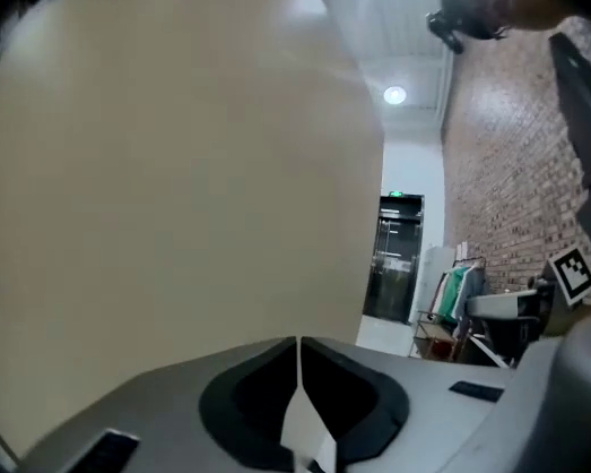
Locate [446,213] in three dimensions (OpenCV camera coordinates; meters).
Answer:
(3.723, -0.634, 3.360)

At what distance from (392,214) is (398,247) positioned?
0.890 metres

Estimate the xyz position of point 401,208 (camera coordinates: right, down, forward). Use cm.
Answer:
(282.6, -77.5, 409.5)

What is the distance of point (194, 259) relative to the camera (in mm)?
143

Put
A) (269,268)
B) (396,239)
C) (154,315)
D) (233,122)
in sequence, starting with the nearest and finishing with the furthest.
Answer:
1. (154,315)
2. (233,122)
3. (269,268)
4. (396,239)

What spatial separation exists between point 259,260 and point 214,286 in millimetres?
62

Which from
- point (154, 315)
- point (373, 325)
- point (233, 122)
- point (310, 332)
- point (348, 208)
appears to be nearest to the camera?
point (154, 315)

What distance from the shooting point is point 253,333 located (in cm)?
20.0

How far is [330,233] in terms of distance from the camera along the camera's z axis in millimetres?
336

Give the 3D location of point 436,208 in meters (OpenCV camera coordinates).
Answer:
(3.642, -0.775, 3.637)

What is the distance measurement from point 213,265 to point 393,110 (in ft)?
21.122

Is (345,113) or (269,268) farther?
(345,113)

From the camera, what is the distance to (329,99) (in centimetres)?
28.7

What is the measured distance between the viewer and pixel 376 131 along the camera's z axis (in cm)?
56.5

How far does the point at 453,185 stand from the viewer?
2958 mm

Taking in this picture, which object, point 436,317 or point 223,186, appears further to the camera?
point 436,317

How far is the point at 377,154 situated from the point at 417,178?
461.4 cm

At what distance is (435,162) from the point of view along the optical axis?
12.120ft

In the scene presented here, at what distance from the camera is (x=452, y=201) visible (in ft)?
9.917

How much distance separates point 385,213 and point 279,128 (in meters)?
4.772

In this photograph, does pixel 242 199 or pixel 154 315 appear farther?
pixel 242 199

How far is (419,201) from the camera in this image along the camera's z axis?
3882mm

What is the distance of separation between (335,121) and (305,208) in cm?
20.7
